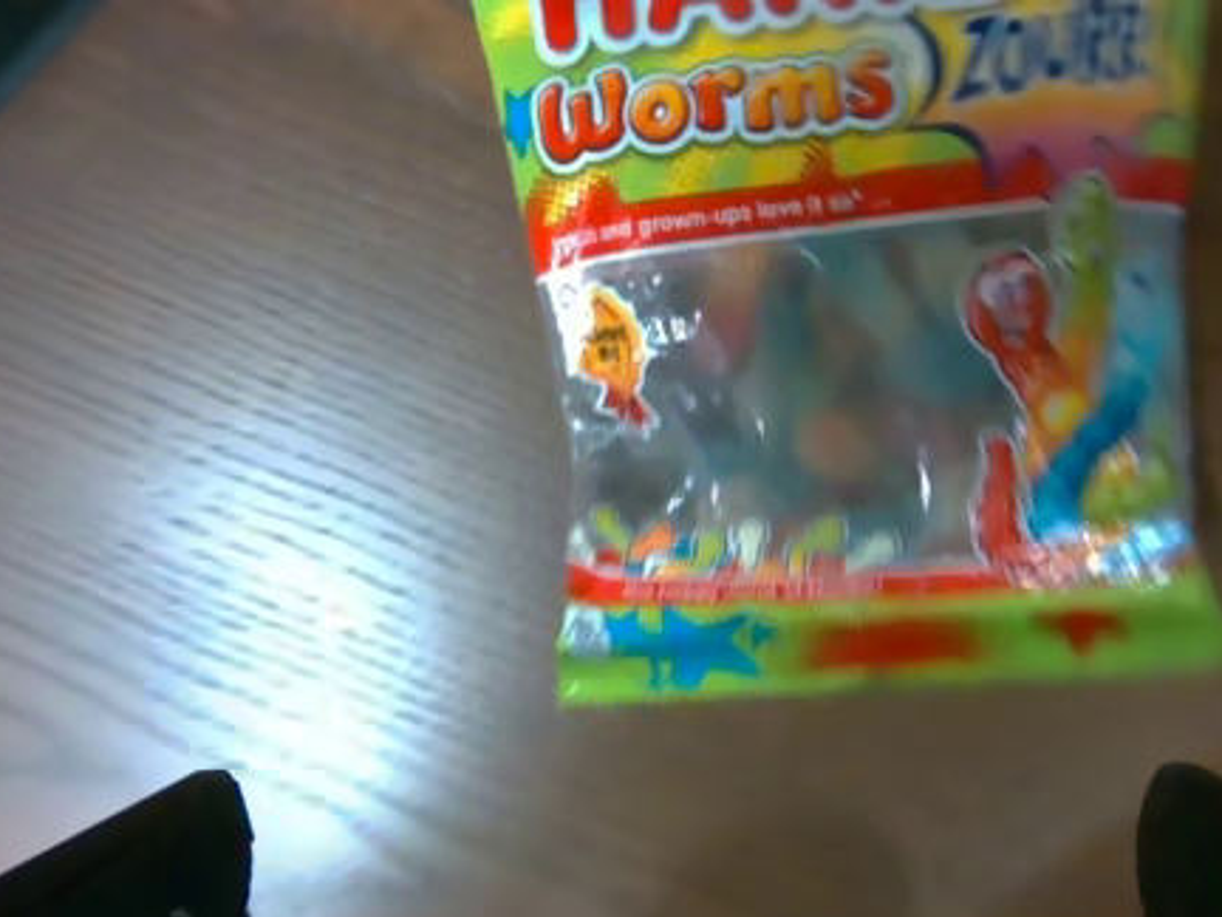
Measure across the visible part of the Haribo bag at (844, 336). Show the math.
Actual size ≈ 12.4 cm
Edge pixels: (555, 351), (1179, 320)
Size in pixels = √((1179 - 555)² + (351 - 320)²) = 625 px
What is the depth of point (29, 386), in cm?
20.5
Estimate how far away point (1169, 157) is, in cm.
17.0
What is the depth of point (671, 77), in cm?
16.2
